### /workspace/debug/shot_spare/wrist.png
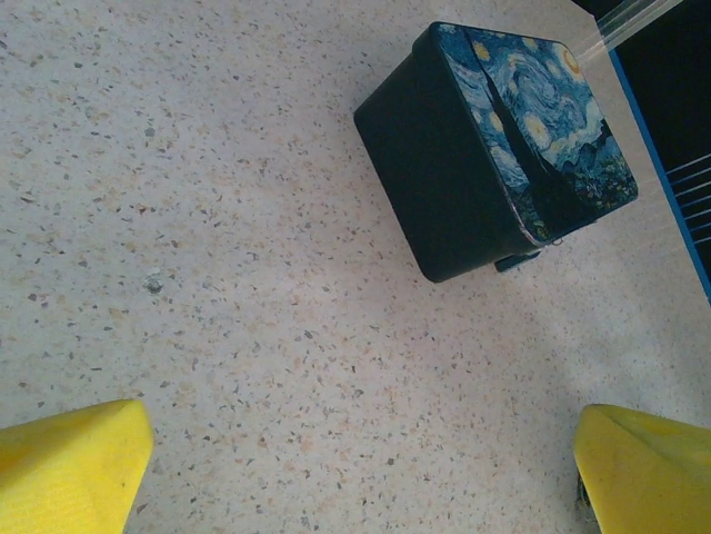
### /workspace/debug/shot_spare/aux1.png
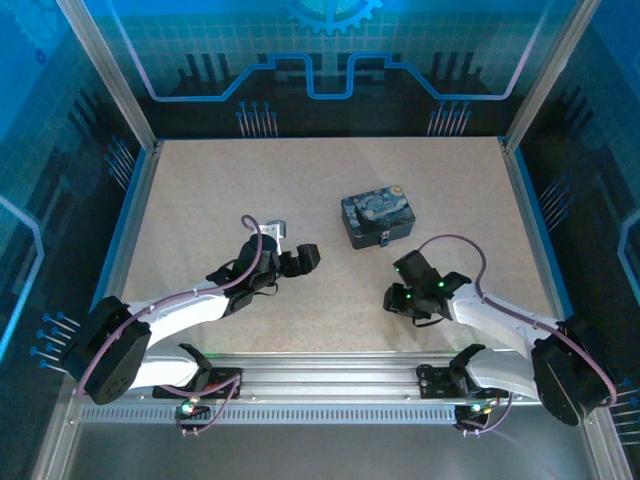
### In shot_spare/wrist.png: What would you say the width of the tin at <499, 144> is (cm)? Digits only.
12.7

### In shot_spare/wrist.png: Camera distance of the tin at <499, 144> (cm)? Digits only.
21.9

